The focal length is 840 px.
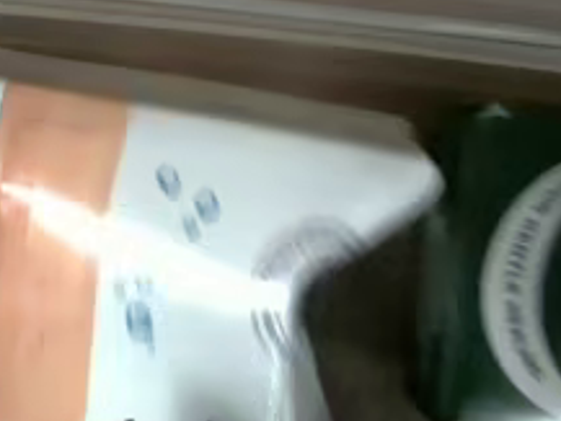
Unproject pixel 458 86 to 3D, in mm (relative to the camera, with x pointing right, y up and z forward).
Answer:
(38, 27, 187)

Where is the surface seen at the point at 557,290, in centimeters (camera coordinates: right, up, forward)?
(5.1, -1.5, 16.6)

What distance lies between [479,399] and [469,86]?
66 mm

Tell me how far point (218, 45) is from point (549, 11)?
7.3 cm

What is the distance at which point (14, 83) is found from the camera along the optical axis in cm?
12.7

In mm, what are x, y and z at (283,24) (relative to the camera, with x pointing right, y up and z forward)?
(0, 39, 176)

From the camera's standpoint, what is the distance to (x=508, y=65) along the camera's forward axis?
18.9 centimetres

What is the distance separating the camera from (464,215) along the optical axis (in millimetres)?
164

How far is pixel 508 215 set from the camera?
16.3 cm

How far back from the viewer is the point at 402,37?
0.598 feet

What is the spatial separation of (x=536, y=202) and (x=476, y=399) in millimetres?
39

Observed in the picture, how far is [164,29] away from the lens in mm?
171

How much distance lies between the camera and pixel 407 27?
0.18 meters

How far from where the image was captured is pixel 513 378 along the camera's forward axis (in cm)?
16.8

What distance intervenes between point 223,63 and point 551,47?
0.07 m

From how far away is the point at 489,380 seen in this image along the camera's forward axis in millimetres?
167
